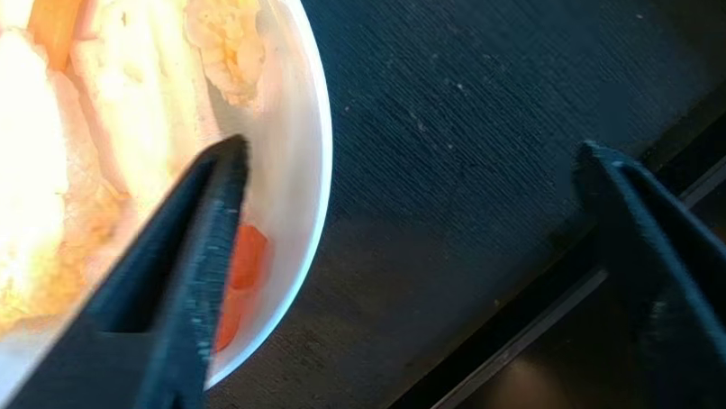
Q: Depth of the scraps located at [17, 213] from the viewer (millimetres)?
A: 130 mm.
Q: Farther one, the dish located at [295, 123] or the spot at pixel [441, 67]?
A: The spot at pixel [441, 67].
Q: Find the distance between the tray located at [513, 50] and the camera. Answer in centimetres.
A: 13.7 cm.
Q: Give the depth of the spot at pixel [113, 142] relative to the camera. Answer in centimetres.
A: 13.2 cm.
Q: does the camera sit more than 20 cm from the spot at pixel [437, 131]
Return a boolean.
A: False
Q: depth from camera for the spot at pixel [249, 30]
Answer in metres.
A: 0.119 m.
